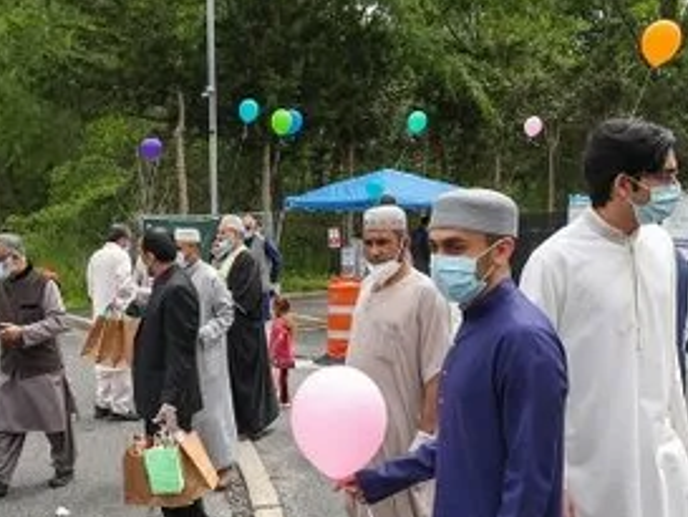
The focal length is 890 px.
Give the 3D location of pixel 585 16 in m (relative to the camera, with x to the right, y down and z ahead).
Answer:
(8.84, -8.91, 35.62)

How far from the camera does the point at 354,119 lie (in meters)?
21.6

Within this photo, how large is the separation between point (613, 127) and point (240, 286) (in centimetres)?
486

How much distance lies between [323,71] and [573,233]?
18032 mm

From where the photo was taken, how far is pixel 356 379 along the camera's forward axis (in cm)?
265

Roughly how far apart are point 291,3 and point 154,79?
3463mm

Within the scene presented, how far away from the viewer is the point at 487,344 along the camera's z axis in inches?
88.4

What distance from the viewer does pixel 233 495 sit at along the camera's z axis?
6.05 m

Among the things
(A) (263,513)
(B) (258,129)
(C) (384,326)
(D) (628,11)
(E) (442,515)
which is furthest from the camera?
(D) (628,11)

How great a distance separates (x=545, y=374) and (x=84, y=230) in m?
23.1

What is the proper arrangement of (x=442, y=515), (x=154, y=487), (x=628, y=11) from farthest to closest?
(x=628, y=11)
(x=154, y=487)
(x=442, y=515)

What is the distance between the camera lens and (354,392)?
8.46 feet

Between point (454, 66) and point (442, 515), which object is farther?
point (454, 66)

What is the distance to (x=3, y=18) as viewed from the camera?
2344cm

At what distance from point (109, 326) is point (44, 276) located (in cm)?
190

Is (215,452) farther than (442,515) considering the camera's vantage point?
Yes

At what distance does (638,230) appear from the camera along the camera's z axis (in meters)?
3.06

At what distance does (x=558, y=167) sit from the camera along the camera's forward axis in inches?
1233

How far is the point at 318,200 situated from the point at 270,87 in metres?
4.84

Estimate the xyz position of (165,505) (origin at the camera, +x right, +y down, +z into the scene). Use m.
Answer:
(-0.98, 1.34, 4.66)

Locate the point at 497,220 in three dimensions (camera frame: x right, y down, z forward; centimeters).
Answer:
(40, -9, 246)

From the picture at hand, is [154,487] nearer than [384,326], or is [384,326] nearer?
[384,326]

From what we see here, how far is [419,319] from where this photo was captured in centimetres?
333
